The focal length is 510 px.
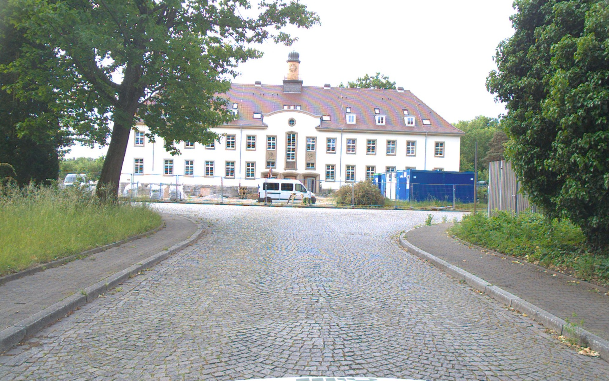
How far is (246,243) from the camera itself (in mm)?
13879

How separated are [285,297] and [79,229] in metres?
6.21

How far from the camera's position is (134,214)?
15.8m

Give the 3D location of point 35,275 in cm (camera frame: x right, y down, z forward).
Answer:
(-428, 131, 801)

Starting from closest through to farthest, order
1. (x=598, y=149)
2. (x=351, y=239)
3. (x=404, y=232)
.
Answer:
(x=598, y=149) < (x=351, y=239) < (x=404, y=232)

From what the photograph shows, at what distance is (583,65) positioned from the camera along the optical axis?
889 cm

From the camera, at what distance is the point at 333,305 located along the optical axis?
6.63m

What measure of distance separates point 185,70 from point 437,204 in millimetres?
30059

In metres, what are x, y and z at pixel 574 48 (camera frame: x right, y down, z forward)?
(4.63, -2.32, 8.95)

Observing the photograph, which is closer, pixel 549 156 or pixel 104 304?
pixel 104 304

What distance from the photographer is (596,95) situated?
327 inches

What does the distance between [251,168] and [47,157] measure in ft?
175

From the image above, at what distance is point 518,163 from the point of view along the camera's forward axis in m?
11.1

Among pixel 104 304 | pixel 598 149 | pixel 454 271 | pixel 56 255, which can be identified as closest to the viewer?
pixel 104 304

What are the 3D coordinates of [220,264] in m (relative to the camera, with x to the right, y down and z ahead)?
(-1.74, 1.45, 10.07)

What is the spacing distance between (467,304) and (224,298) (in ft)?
11.3

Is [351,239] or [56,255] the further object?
[351,239]

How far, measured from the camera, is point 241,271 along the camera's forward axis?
920 centimetres

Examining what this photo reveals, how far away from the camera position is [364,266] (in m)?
10.2

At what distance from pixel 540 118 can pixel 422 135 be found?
2659 inches

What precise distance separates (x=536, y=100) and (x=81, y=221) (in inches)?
405

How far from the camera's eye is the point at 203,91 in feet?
59.5

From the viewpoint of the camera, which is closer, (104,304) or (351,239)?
(104,304)
